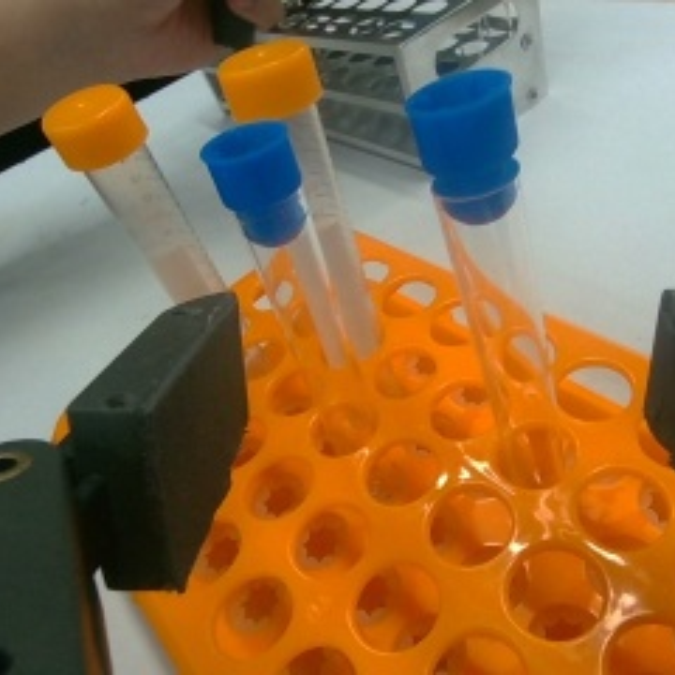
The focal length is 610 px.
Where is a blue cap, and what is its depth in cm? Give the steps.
Pixel: (248, 158)
Edge pixels: (238, 126), (277, 244)
Size in the image = √((277 - 238)² + (244 - 126)²) = 124 px
True size ≈ 2.3 cm
Depth = focal length × true size / size in the image = 610 × 2.3 / 124 = 11.3 cm
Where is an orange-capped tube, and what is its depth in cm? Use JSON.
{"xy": [91, 125], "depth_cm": 13.6}
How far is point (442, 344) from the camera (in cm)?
17.9
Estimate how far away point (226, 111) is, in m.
0.473
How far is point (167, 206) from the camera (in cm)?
15.9
